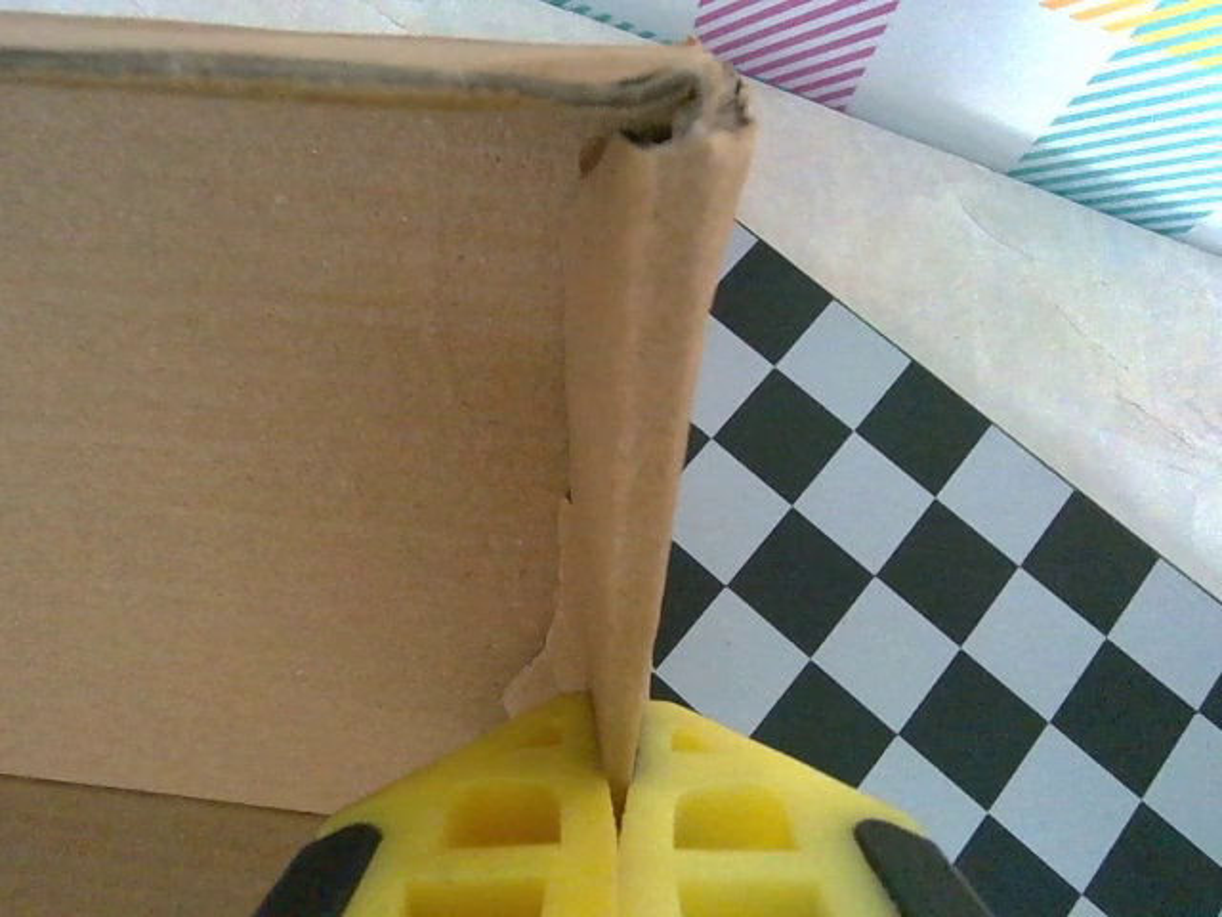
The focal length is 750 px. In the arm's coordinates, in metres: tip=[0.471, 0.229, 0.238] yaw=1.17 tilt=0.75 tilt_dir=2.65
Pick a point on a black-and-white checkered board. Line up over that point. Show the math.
Black-and-white checkered board: pixel (917, 574)
Spot straight below the gripper: (574, 704)
Gap right in the picture ≈ 0.128 m
Gap up in the picture ≈ 0.044 m
Picture right, in the arm's axes = (cos(yaw), sin(yaw)) = (cos(1.17), sin(1.17)) = (0.390, 0.921)
Picture up, in the arm's axes = (-sin(yaw), cos(yaw)) = (-0.921, 0.390)
Move = gap right · picture right + gap up · picture up = 0.128 · (0.390, 0.921) + 0.044 · (-0.921, 0.390) = (0.009, 0.135) m
Goal = tip + move = (0.471, 0.229) + (0.009, 0.135) = (0.480, 0.364) m
Distance to move = √(0.009² + 0.135²) = 0.135 m
Already lined up (within 0.02 m)? 0.135 ≥ 0.02, so no
